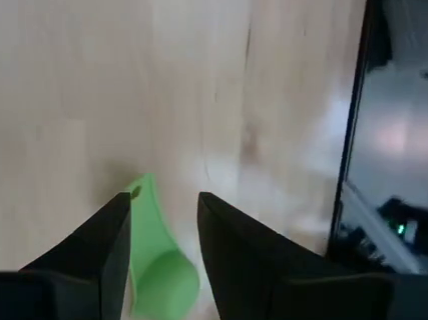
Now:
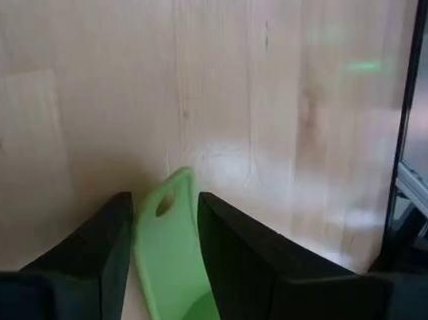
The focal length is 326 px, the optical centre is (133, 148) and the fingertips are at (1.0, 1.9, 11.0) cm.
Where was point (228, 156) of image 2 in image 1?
[184, 164]
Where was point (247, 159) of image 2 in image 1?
[199, 166]
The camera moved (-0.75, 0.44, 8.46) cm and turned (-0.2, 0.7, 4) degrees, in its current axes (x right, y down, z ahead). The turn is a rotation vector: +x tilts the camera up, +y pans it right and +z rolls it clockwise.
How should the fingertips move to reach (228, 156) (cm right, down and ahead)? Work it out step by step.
Match in image 1: (184, 164)
Lens distortion: small
Without the rotation = (184, 164) rotated by (0.2, -0.7, -4) degrees = (181, 159)
Shift in x = 181 - 228 = -47 px
Pixels from centre = 181 - 133 = 48 px
Depth = (focal length * move right - pixels from centre * move ahead) / shift = (326 * (-0.75) - 48 * 8.46) / (-47) = (-244.5 - 406.08) / (-47) = -650.58 / (-47) = 13.8 cm
Right of the camera = (x - centre x) * depth / focal length = (228 - 133) * 13.8 / 326 = 4.0 cm
Down from the camera = (y - centre y) * depth / focal length = (156 - 148) * 13.8 / 326 = 0.3 cm
From the fingertips = (right, down, depth) - fingertips = (4.0, 0.3, 13.8) - (1.0, 1.9, 11.0) = (3.0, -1.6, 2.8) cm
Would closing now pinch that exact spot? no
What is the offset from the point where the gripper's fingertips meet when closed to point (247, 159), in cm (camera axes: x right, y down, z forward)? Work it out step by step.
Match in image 1: (199, 166)
Lens distortion: small
Without the rotation = (199, 166) rotated by (0.2, -0.7, -4) degrees = (196, 160)
Shift in x = 196 - 247 = -51 px
Pixels from centre = 196 - 133 = 63 px
Depth = (focal length * move right - pixels from centre * move ahead) / shift = (326 * (-0.75) - 63 * 8.46) / (-51) = (-244.5 - 532.98) / (-51) = -777.48 / (-51) = 15.2 cm
Right of the camera = (x - centre x) * depth / focal length = (247 - 133) * 15.2 / 326 = 5.3 cm
Down from the camera = (y - centre y) * depth / focal length = (159 - 148) * 15.2 / 326 = 0.5 cm
From the fingertips = (right, down, depth) - fingertips = (5.3, 0.5, 15.2) - (1.0, 1.9, 11.0) = (4.3, -1.4, 4.2) cm
Would closing now pinch that exact spot? no
